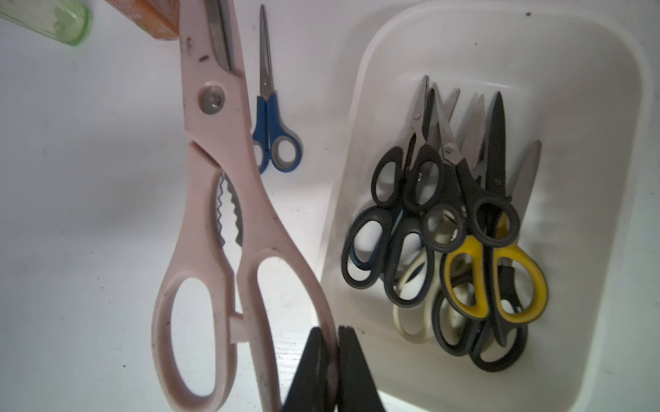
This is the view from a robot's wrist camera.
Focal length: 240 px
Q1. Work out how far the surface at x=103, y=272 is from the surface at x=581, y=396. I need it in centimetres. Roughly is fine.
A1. 44

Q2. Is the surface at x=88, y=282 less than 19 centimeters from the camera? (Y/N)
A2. N

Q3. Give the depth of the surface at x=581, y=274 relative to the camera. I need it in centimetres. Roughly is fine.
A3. 15

